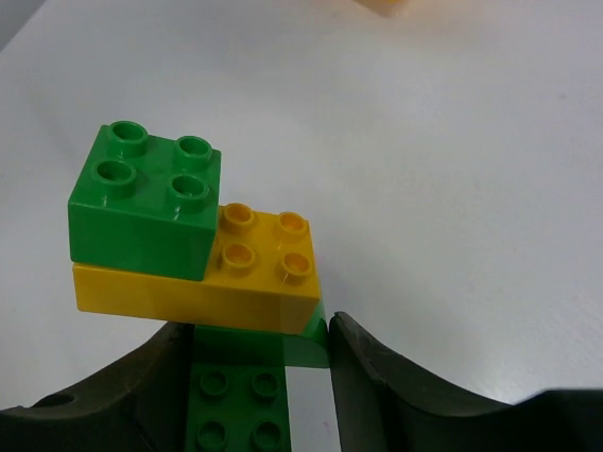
Query: Please work out how wide the blocky green lego at 143,198 is. (in centimeters) A rough figure will do.
Result: About 3 cm
Query: What's the straight distance from the green brick at 238,413 over to the blocky green lego at 143,198 (centimeters)? A rough figure will do.
Result: About 7 cm
Query: Say the depth of the yellow lego at 259,285. (in centimeters) A rough figure will do.
Result: About 11 cm
